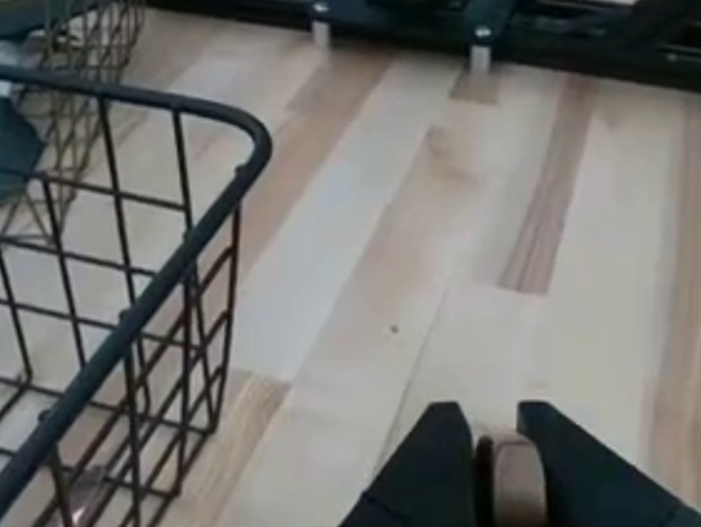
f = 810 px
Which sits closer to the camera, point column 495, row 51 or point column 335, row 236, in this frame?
point column 335, row 236

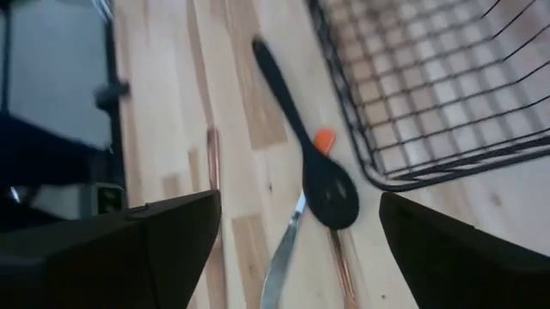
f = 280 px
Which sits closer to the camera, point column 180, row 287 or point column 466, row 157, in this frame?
point column 180, row 287

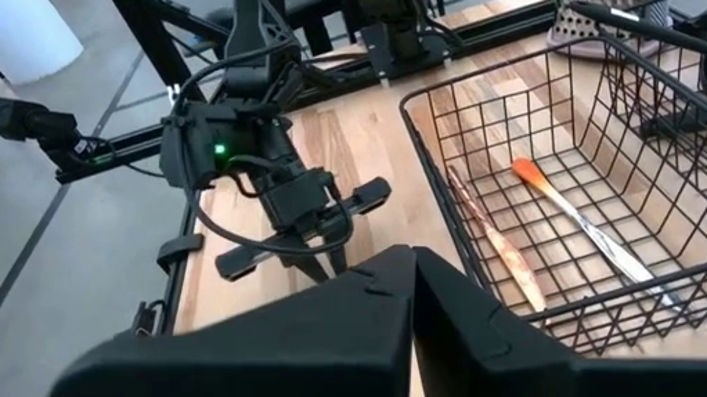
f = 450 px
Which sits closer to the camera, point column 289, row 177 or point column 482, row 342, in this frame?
point column 482, row 342

